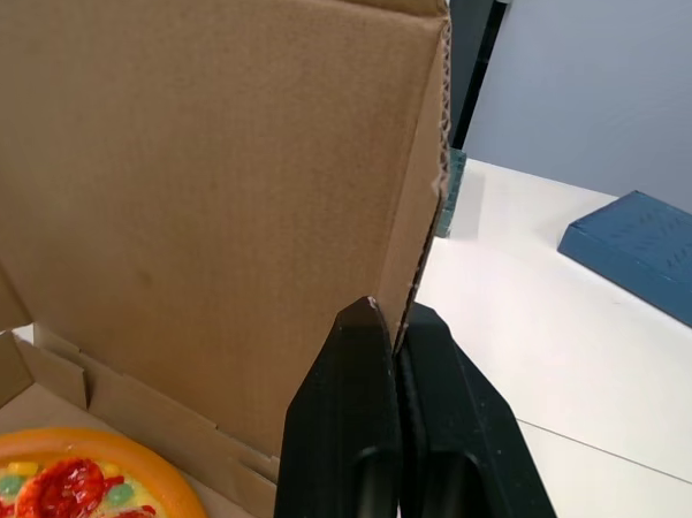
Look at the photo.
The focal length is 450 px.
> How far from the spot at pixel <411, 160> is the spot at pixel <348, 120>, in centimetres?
1.7 centimetres
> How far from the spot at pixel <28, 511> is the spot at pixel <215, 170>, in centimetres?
18.1 centimetres
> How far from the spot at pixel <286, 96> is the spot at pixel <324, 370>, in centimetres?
6.5 centimetres
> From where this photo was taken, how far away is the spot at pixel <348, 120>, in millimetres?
100 millimetres
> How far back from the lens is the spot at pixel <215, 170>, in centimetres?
12.6 centimetres
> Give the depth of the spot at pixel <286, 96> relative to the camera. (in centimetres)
10.4 centimetres
